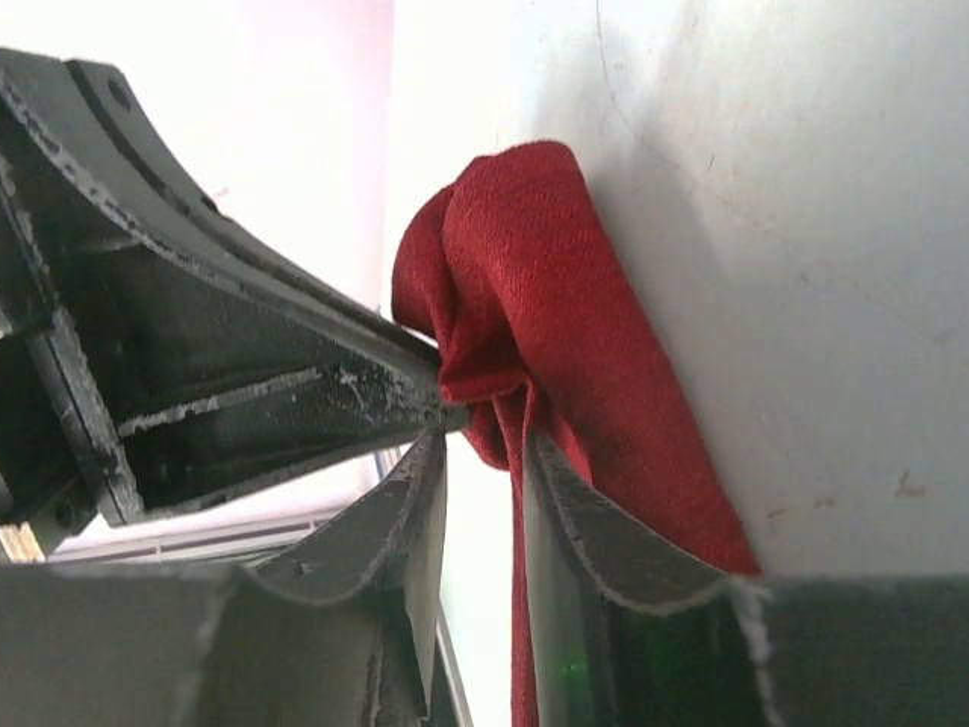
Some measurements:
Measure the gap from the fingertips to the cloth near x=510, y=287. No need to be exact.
4 cm.
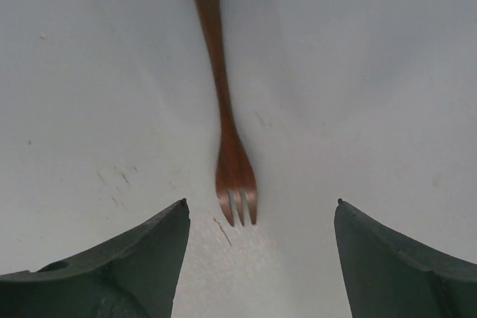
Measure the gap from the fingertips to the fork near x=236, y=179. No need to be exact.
4 cm.
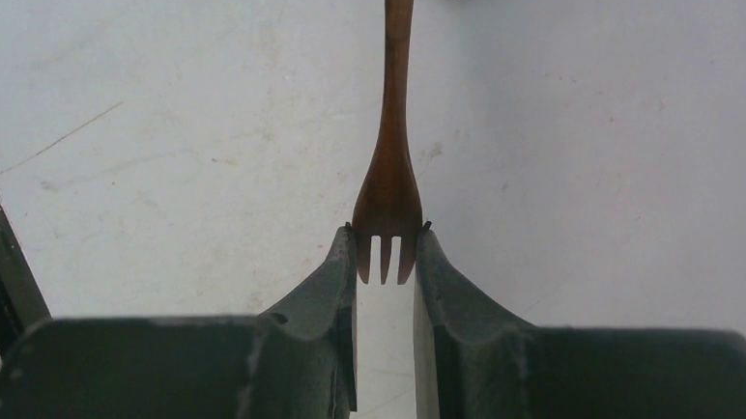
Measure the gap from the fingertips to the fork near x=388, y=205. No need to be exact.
2 cm.
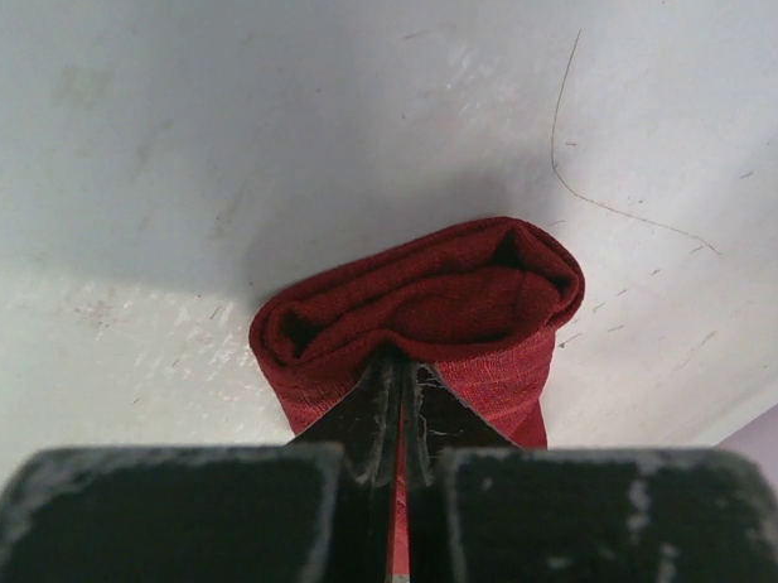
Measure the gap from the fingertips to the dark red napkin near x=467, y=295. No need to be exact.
3 cm.
